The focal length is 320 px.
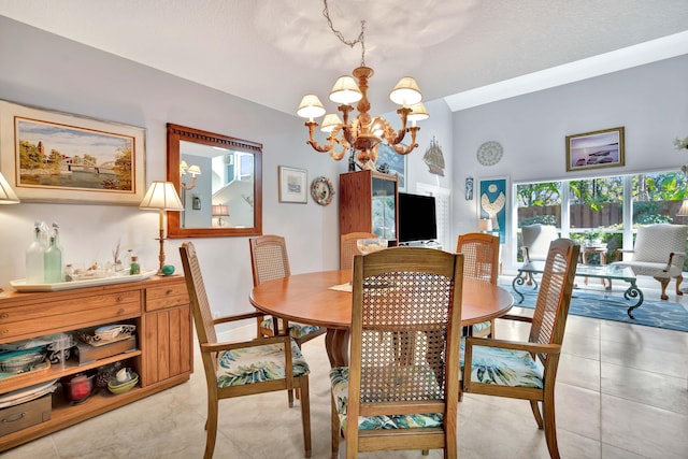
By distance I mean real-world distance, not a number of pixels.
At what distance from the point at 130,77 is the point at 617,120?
6.93 meters

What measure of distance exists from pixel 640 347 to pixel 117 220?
4.43 metres

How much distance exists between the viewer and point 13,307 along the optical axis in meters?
1.60

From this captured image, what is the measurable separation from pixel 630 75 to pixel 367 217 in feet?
17.3

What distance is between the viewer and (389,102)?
3.43 metres

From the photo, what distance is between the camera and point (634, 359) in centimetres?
259

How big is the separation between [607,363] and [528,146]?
4852 millimetres

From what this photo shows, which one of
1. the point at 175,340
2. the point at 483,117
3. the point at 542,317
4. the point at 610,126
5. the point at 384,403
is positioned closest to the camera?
the point at 384,403

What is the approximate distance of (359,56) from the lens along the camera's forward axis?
2.46m

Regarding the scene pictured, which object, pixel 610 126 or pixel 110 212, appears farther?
pixel 610 126

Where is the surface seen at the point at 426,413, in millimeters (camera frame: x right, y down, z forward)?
(287, 641, 1118)

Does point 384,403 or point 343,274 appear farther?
point 343,274

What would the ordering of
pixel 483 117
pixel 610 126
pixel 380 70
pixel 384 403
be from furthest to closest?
pixel 483 117, pixel 610 126, pixel 380 70, pixel 384 403

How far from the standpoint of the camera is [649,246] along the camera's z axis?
4.82 metres

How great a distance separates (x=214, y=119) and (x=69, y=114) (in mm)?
1047

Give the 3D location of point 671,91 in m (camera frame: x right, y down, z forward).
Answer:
(5.08, -2.13, 4.97)

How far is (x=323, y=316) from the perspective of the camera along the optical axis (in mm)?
1319

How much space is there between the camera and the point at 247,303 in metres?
3.20

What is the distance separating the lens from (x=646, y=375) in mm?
2318

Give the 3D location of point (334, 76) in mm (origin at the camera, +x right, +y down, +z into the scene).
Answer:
(-81, -1347, 2828)

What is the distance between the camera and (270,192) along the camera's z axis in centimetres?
333

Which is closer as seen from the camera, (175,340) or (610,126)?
(175,340)

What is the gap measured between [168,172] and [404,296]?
91.4 inches
